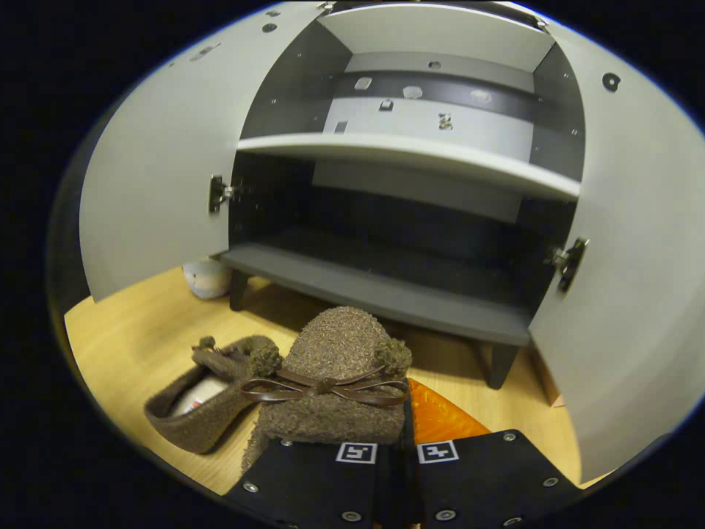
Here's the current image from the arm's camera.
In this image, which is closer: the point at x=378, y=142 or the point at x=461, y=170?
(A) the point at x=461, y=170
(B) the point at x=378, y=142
(B) the point at x=378, y=142

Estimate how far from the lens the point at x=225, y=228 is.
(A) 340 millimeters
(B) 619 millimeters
(A) 340 millimeters

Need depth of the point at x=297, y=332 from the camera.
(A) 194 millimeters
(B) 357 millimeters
(B) 357 millimeters

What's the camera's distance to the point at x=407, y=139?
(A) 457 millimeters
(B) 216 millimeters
(B) 216 millimeters

